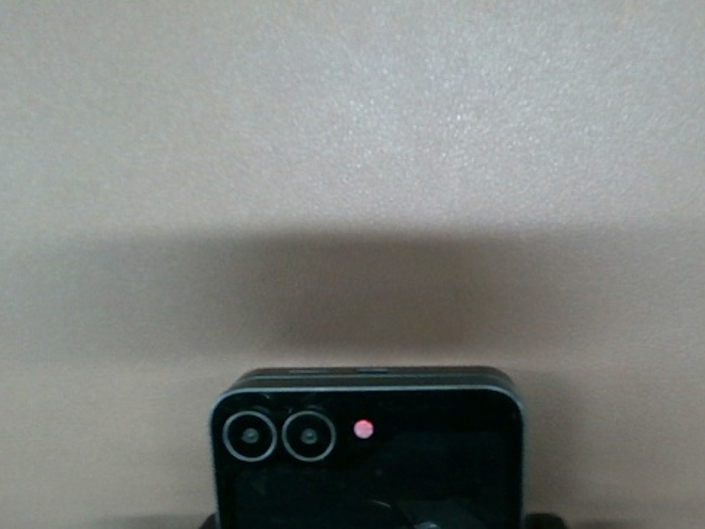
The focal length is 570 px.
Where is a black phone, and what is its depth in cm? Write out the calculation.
Position in the image: (367, 481)
Opposite edges: (217, 515), (522, 515)
Size in the image = 522 - 217 = 305 px
True size ≈ 6.9 cm
Depth = focal length * true size / size in the image = 570 * 6.9 / 305 = 12.9 cm
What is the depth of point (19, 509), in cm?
14.7
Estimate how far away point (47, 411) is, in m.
0.141
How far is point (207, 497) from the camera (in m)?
0.146
